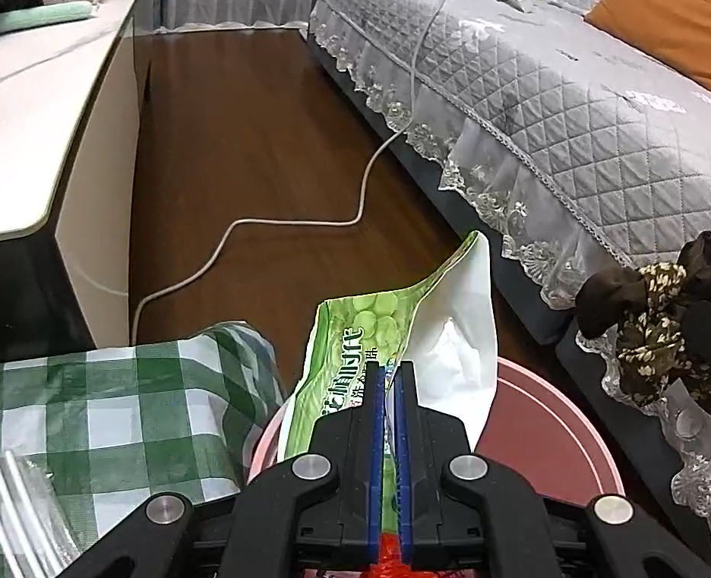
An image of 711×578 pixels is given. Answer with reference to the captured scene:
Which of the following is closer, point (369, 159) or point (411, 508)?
point (411, 508)

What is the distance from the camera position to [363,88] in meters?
1.055

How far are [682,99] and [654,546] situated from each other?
0.756 metres

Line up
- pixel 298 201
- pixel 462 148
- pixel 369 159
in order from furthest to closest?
pixel 369 159 → pixel 298 201 → pixel 462 148

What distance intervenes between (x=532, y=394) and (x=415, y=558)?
298mm

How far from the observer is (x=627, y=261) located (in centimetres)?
45.7

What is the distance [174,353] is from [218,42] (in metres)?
1.797

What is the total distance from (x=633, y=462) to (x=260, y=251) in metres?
0.673

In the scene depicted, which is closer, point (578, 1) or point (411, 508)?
point (411, 508)

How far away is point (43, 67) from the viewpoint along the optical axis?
0.336 meters

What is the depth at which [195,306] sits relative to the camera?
27.32 inches

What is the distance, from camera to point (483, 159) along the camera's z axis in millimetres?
676

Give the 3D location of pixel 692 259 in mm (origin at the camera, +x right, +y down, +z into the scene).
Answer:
(123, -9, 139)

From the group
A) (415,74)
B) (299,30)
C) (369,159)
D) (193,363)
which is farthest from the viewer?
(299,30)

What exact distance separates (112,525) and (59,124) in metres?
0.251

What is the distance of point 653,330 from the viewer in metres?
0.139

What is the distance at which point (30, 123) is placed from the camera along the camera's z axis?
0.258 meters

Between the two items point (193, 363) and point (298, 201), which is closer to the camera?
point (193, 363)

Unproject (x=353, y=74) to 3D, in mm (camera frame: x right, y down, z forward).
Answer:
(-11, -544, 1106)

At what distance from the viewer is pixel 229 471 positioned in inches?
9.08

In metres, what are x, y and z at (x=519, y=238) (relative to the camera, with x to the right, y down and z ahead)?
(0.230, -0.070, 0.624)

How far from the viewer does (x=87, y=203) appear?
300mm

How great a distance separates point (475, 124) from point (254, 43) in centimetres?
139.8
